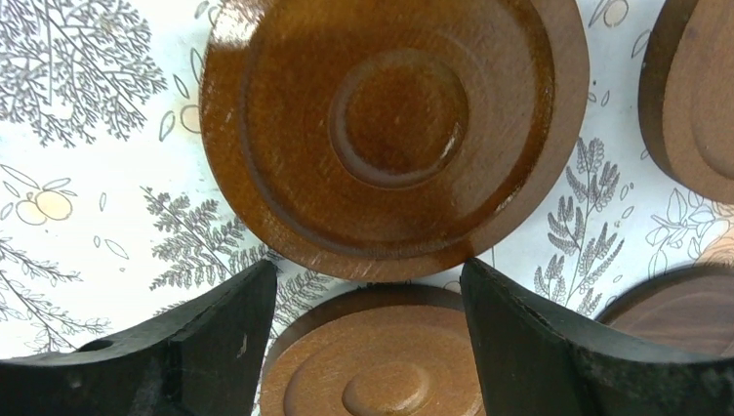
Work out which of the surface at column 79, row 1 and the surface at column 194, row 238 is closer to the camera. The surface at column 79, row 1.
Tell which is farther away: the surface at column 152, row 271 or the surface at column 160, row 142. The surface at column 152, row 271.
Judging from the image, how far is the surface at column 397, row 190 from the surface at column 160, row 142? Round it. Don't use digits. Seven centimetres.
